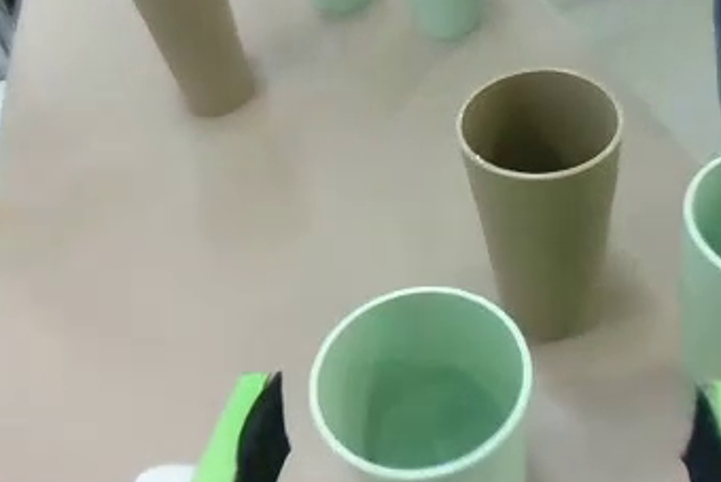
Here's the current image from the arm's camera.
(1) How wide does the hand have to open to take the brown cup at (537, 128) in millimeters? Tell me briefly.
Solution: About 72 millimeters.
